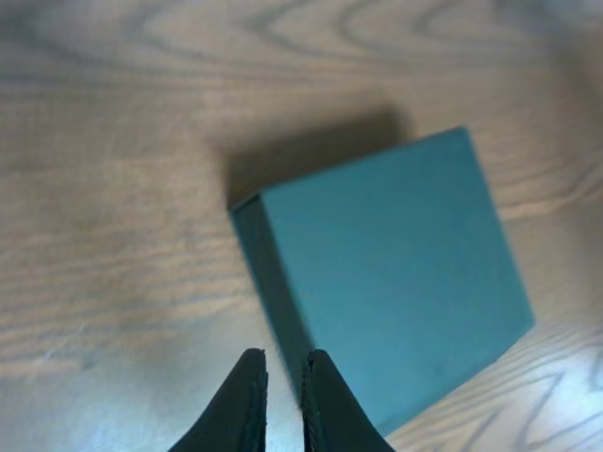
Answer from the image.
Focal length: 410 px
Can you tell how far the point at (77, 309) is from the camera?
Depth: 28.6 centimeters.
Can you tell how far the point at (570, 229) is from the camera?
Depth: 52.4 centimeters.
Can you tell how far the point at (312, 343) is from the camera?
Depth: 26.9 centimeters.
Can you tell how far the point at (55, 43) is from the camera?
Depth: 30.6 centimeters.
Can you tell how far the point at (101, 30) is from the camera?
Depth: 32.1 centimeters.
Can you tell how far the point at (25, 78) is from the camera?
Depth: 29.4 centimeters.
